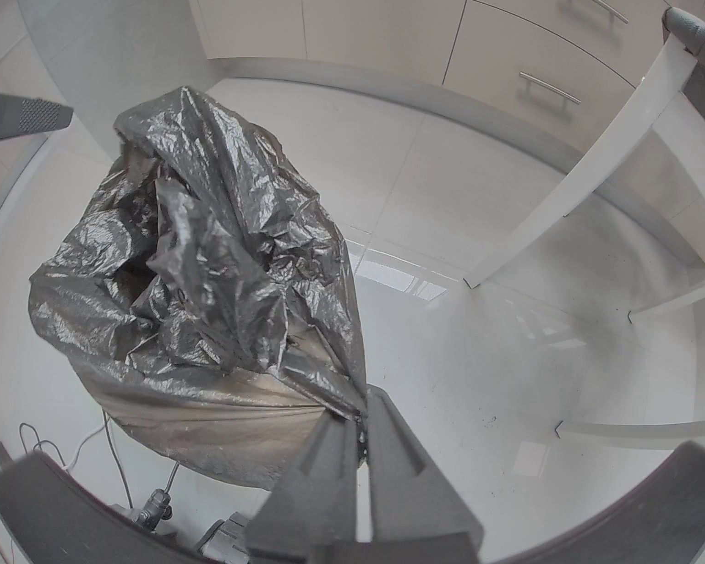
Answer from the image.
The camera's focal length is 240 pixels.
Is the spot at 343,84 nearer to the camera than the spot at 548,370, or the other way round?
(A) the spot at 548,370
(B) the spot at 343,84
Answer:
A
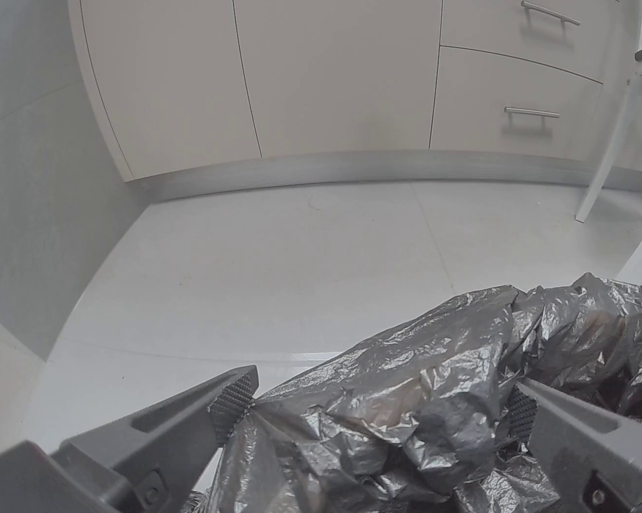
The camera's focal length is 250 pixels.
Is the spot at 148,363 nearer to the camera than the spot at 169,143, or the other way round?
(A) the spot at 148,363
(B) the spot at 169,143
Answer:
A
